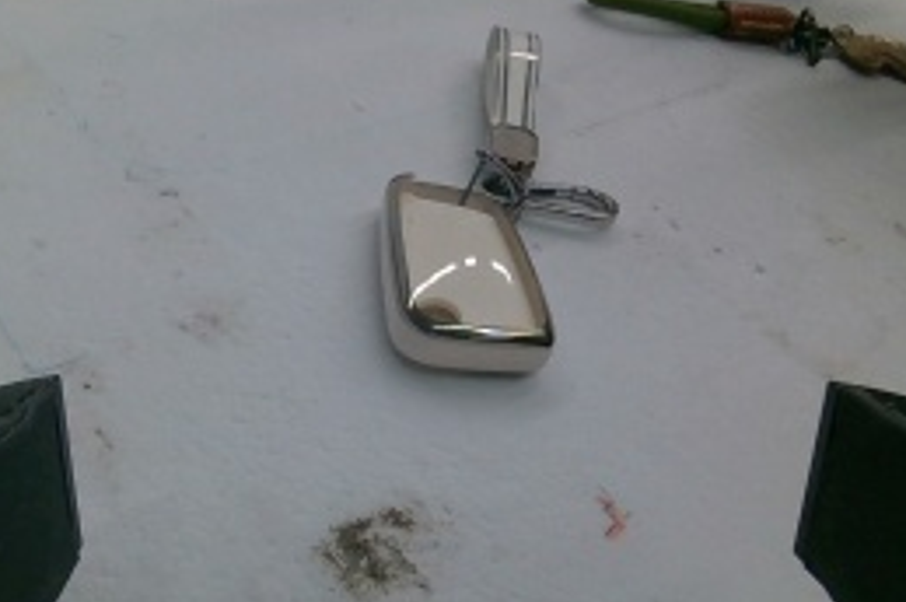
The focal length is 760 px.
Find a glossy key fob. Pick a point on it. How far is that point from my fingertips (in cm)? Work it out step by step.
Where the fingertips would meet: pixel (425, 418), depth ≈ 11.4 cm
Glossy key fob: pixel (459, 288), depth ≈ 19.3 cm
Ahead = object depth − fingertip depth = 19.3 − 11.4 = 7.9 cm
Right of the fingertips ≈ 1.6 cm
Down from the fingertips ≈ -2.8 cm
Distance = √(ahead² + right² + down²) = √(7.9² + 1.6² + (-2.8)²) = 8.5 cm
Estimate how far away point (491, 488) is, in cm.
17.2
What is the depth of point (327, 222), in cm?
22.8
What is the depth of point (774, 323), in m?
0.225
